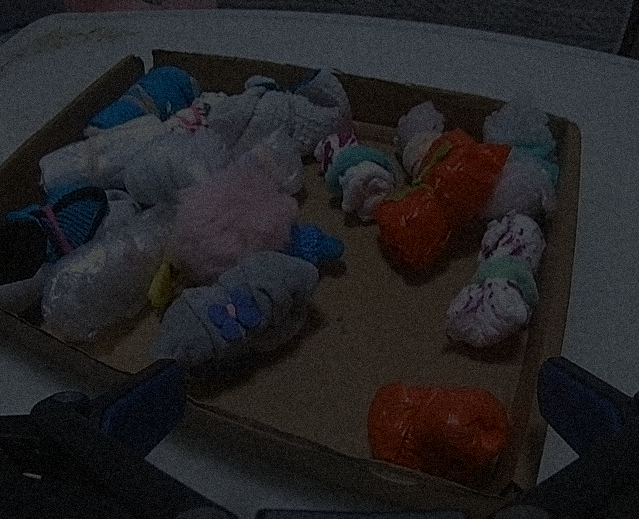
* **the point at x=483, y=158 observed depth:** 25 cm
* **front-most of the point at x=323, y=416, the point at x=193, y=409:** the point at x=193, y=409
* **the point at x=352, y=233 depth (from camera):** 30 cm
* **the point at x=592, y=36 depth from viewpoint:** 100 cm
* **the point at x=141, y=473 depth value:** 7 cm
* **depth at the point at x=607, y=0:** 94 cm
